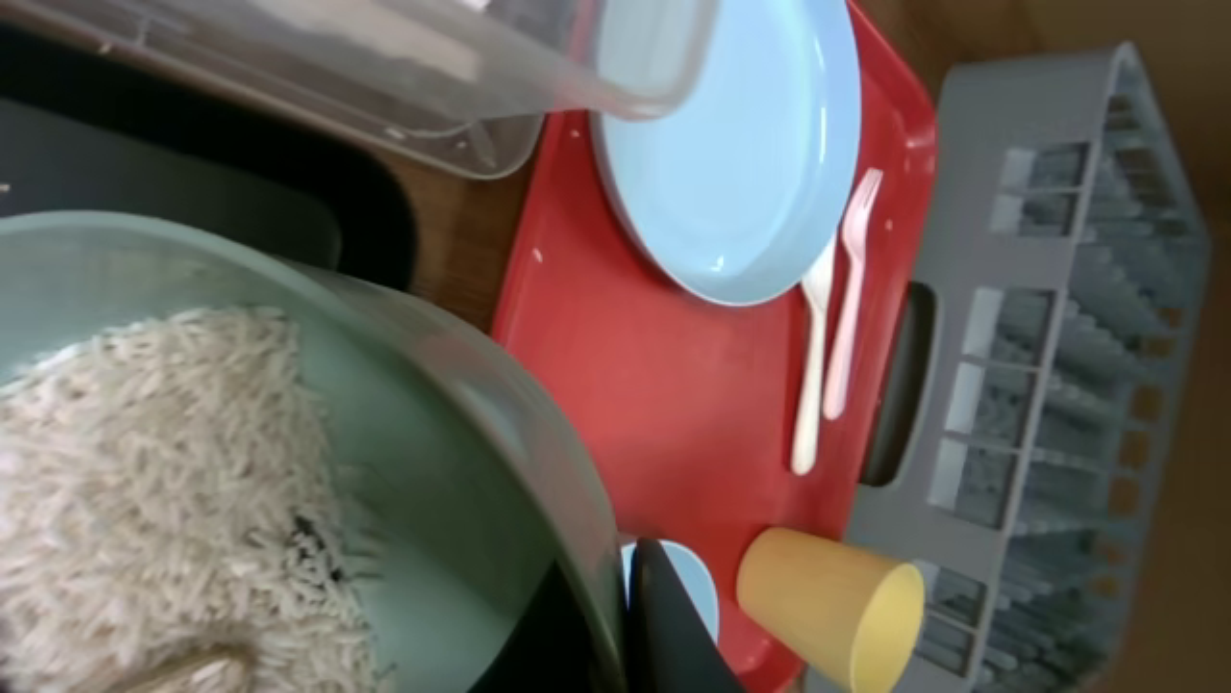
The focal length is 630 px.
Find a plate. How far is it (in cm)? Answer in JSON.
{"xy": [728, 174], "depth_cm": 31.0}
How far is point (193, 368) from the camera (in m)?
0.114
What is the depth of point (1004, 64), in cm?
42.3
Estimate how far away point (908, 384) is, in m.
0.437
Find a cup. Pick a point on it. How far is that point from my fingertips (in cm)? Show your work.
Where the fingertips would meet: at (610, 569), depth: about 9.5 cm
Cup: at (835, 597), depth: about 31.7 cm
Forward = object depth - fingertip depth = 31.7 - 9.5 = 22.2 cm
Right of the fingertips: about 11.3 cm
Down from the fingertips: about 9.4 cm
Straight-line distance = sqrt(forward^2 + right^2 + down^2) = sqrt(22.2^2 + 11.3^2 + 9.4^2) = 26.6 cm
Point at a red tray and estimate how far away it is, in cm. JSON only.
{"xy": [664, 368], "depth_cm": 30.6}
